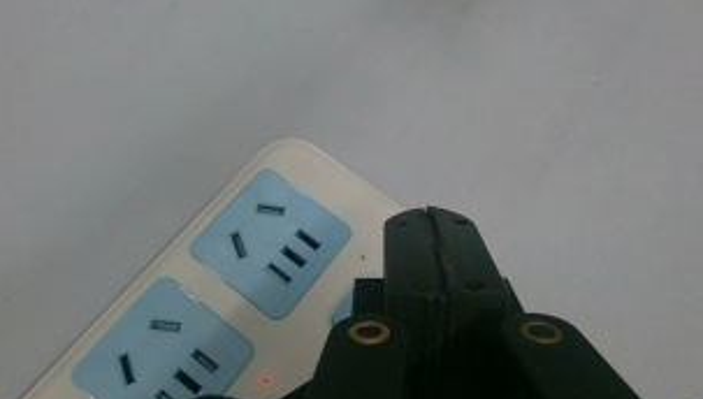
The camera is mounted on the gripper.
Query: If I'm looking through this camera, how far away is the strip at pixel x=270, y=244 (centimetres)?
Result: 14.3
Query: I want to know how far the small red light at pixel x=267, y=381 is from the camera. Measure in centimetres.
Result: 12.8
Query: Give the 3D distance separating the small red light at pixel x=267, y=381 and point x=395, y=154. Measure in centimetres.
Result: 9.6
